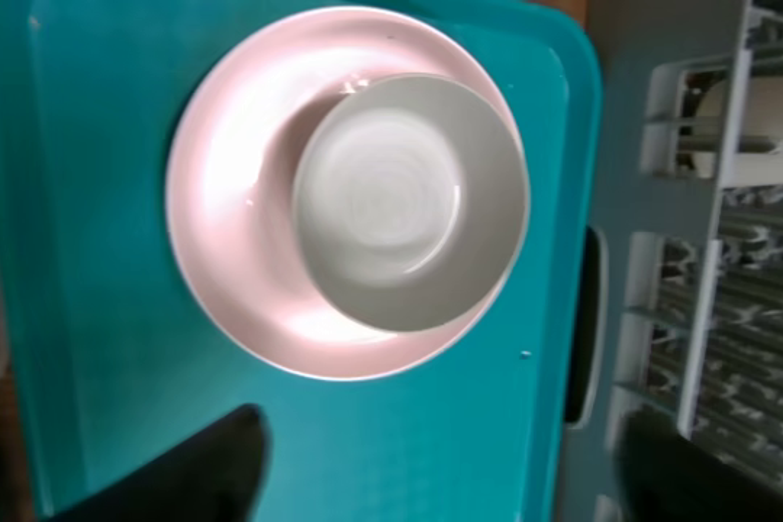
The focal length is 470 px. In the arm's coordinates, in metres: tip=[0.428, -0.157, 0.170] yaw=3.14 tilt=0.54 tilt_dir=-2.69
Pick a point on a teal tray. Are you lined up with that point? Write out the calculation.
Teal tray: at (425, 444)
Spot straight below the gripper: (285, 260)
Gap right in the image ≈ 0.083 m
Gap up in the image ≈ -0.135 m
Image right, in the arm's axes = (cos(yaw), sin(yaw)) = (cos(3.14), sin(3.14)) = (-1.000, 0.002)
Image up, in the arm's axes = (-sin(yaw), cos(yaw)) = (-0.002, -1.000)
Move = gap right × image right + gap up × image up = 0.083 × (-1.000, 0.002) + (-0.135) × (-0.002, -1.000) = (-0.083, 0.135) m
Goal = tip + move = (0.428, -0.157) + (-0.083, 0.135) = (0.345, -0.022) m
Distance to move = √((-0.083)² + 0.135²) = 0.158 m
Lined up (within 0.02 m)? 0.158 ≥ 0.02, so no
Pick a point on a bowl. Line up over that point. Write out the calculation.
Bowl: at (412, 197)
Spot straight below the gripper: (285, 260)
Gap right in the image ≈ 0.071 m
Gap up in the image ≈ 0.029 m
Image right, in the arm's axes = (cos(yaw), sin(yaw)) = (cos(3.14), sin(3.14)) = (-1.000, 0.002)
Image up, in the arm's axes = (-sin(yaw), cos(yaw)) = (-0.002, -1.000)
Move = gap right × image right + gap up × image up = 0.071 × (-1.000, 0.002) + 0.029 × (-0.002, -1.000) = (-0.071, -0.029) m
Goal = tip + move = (0.428, -0.157) + (-0.071, -0.029) = (0.357, -0.186) m
Distance to move = √((-0.071)² + (-0.029)²) = 0.077 m
Lined up already (within 0.02 m)? 0.077 ≥ 0.02, so no
